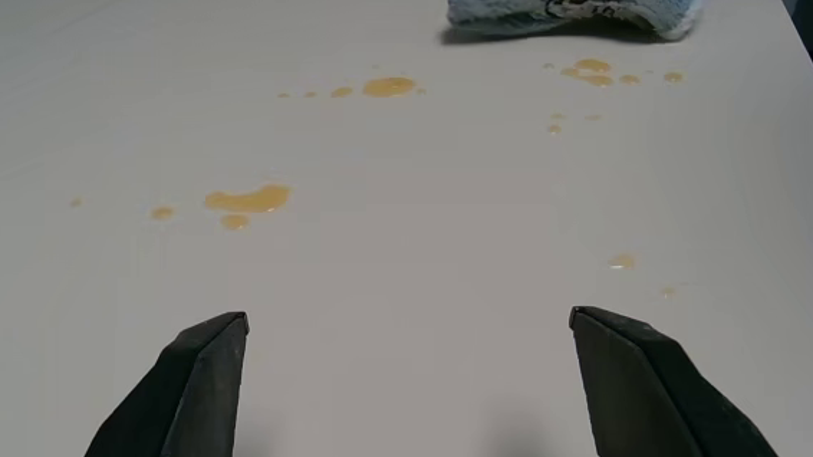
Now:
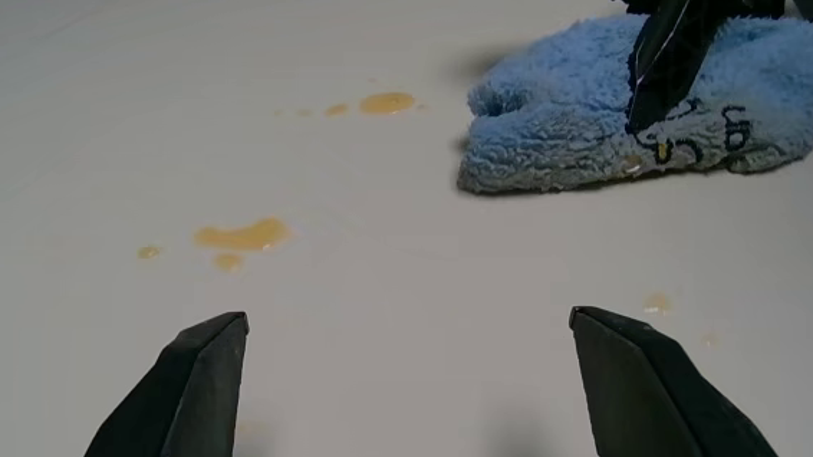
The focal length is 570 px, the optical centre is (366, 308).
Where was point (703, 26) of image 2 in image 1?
moved
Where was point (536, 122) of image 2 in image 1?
moved
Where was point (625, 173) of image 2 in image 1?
moved
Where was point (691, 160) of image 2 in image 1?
moved
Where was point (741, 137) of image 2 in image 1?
moved
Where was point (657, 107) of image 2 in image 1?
moved
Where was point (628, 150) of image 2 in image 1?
moved
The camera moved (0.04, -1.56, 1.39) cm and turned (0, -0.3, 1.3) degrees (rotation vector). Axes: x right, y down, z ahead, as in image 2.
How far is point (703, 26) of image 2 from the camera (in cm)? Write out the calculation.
Same point in image 1: it moved, so can't triangulate
Estimated depth ~ 24.1 cm
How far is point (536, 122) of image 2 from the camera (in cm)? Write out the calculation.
Same point in image 1: it moved, so can't triangulate
Estimated depth ~ 23.9 cm
